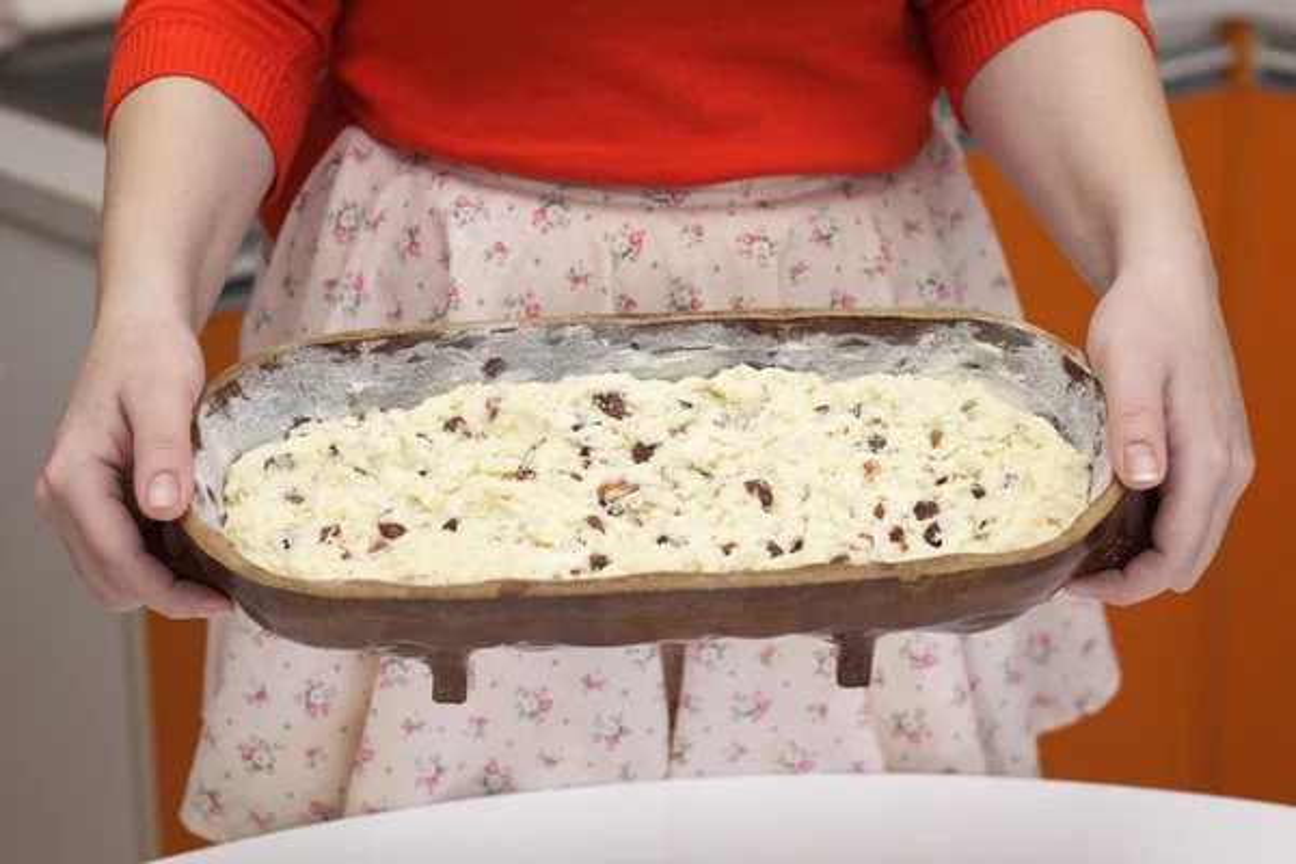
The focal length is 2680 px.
> What's the depth to the point at (1221,441)?
1.18 m
> Depth check: which is nearer the camera, the point at (1050,625) or the raw dough?
the raw dough
> how far away is the sweater cuff seen at (219,72) from the camera in this shot
1.31 m
> In three-dimensional space, how far apart are the point at (1221,441) and the sweater cuff seen at (219,72)?
0.51 m
